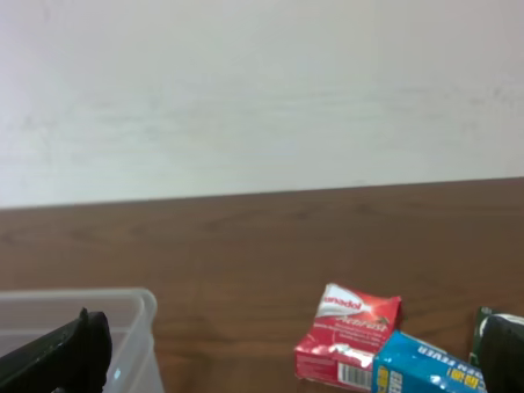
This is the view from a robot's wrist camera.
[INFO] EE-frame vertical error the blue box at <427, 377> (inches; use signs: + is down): +3
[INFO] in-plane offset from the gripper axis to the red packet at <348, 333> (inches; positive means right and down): +2, +5
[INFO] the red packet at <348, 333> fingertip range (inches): 8
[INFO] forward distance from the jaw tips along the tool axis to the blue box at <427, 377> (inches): 2
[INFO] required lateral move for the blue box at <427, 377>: right
